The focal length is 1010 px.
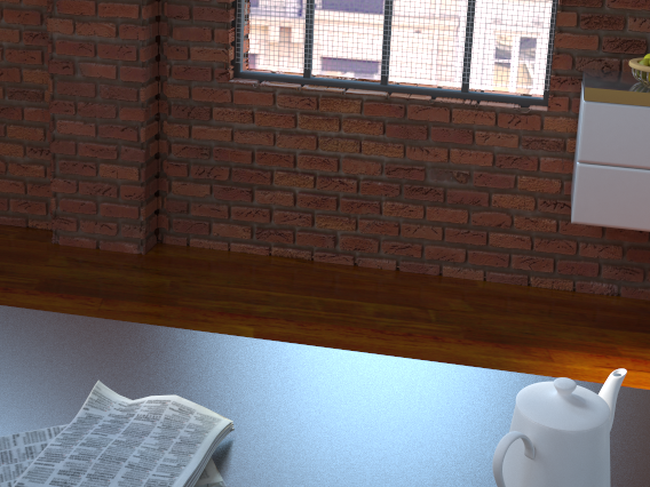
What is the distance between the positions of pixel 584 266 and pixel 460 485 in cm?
281

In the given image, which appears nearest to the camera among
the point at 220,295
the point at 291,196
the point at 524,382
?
the point at 524,382

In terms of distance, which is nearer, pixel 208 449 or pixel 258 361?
pixel 208 449

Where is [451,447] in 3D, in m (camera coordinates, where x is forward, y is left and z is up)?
(1.19, -0.15, -0.23)

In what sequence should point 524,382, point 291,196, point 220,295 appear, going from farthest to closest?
point 291,196, point 220,295, point 524,382

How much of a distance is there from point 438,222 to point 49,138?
1.60 metres

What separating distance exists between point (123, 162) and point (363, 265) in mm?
1014

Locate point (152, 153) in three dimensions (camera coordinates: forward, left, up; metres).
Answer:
(3.98, 0.67, 0.35)

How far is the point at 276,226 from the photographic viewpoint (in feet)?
13.3

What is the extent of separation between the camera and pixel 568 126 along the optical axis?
3.62m

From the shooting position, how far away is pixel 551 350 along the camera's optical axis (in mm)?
3393

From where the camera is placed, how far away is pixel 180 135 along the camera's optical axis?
157 inches

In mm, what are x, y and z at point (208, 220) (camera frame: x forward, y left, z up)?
(4102, 463, 98)

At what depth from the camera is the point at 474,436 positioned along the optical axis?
1216 mm

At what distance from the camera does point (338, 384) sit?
1.32 meters

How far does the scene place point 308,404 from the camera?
4.18 ft

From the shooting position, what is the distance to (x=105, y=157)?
12.9 feet

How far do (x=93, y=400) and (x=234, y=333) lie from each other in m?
2.26

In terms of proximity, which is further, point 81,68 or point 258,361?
point 81,68

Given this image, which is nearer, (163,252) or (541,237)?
(541,237)

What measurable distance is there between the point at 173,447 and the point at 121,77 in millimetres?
2885

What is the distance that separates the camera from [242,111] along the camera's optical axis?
153 inches

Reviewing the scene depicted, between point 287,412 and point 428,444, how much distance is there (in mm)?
176
